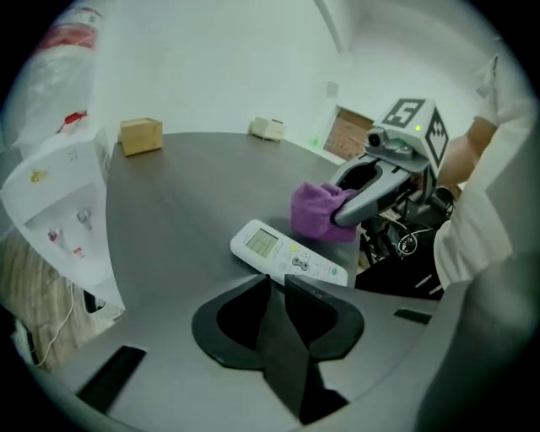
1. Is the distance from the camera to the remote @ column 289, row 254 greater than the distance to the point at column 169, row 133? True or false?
False
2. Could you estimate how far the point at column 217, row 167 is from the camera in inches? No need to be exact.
11 in
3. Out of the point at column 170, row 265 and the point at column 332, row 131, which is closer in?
The point at column 170, row 265
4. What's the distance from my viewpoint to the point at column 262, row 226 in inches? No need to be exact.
6 in
